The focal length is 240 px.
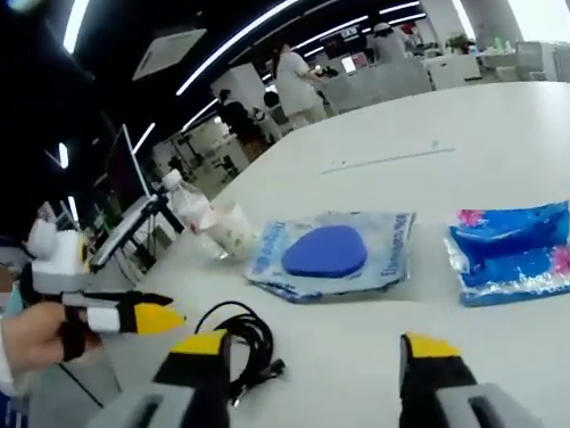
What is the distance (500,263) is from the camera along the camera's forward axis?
137 millimetres

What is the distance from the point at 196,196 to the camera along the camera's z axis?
0.384 metres

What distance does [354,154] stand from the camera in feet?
1.680

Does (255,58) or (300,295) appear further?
(255,58)

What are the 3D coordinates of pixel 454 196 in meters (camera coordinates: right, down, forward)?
(0.210, -0.026, 0.244)

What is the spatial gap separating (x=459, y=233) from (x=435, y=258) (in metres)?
0.041

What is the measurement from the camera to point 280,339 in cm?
21.4

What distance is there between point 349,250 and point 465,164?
0.769 feet

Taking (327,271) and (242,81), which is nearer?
(327,271)

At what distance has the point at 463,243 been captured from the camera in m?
0.160

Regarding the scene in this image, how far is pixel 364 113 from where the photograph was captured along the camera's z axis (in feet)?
2.684

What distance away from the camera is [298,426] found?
0.129 meters

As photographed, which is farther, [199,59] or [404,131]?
[199,59]

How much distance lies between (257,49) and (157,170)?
12.065 feet

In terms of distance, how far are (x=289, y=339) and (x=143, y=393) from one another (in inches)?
7.00

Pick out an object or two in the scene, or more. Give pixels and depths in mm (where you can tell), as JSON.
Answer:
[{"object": "cable", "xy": [242, 345]}, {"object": "blue packet", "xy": [515, 252], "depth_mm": 130}]

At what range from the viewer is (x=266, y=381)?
179mm

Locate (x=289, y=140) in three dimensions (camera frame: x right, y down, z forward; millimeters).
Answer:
(15, -320, 1005)
